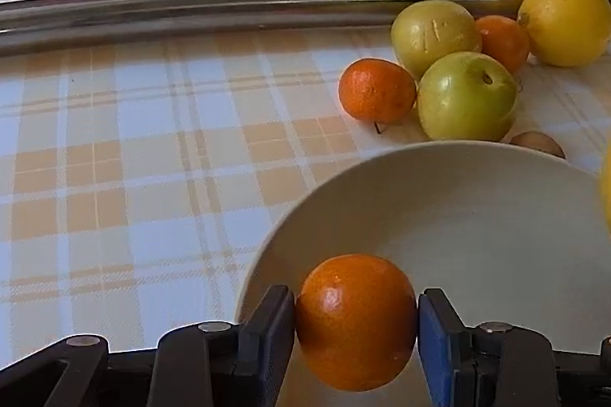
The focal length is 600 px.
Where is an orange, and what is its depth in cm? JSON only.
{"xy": [356, 305], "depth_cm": 14.3}
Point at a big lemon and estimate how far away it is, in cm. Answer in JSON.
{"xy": [569, 20], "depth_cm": 32.5}
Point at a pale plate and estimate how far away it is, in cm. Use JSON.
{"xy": [498, 225], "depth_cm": 24.3}
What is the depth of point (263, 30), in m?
0.326
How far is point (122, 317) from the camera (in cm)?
19.4
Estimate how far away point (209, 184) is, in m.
0.245
